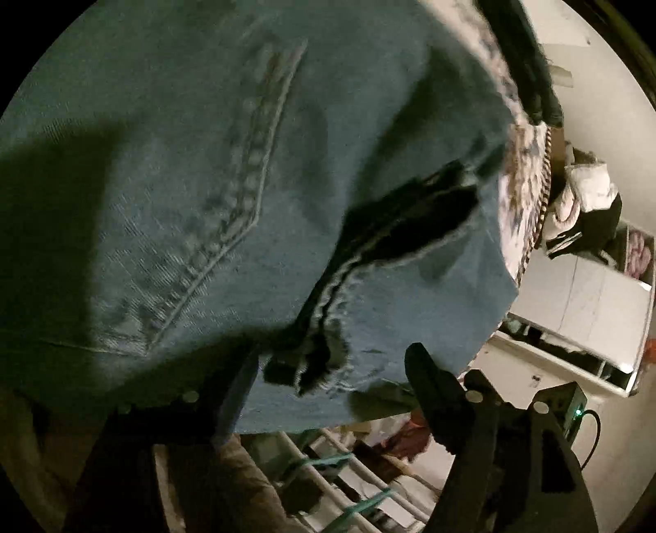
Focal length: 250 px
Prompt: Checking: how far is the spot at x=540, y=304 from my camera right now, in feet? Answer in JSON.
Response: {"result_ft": 6.1}

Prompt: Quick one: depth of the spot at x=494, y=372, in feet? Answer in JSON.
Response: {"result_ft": 6.9}

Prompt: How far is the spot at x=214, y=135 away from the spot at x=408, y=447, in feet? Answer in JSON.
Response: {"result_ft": 6.0}

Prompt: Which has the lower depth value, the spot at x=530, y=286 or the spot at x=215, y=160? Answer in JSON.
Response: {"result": "spot at x=215, y=160"}

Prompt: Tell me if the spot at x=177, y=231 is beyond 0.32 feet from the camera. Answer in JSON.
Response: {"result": false}

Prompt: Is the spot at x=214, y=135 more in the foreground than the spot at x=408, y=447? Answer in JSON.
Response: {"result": true}

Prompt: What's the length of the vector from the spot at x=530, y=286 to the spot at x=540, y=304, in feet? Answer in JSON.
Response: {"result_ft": 0.7}

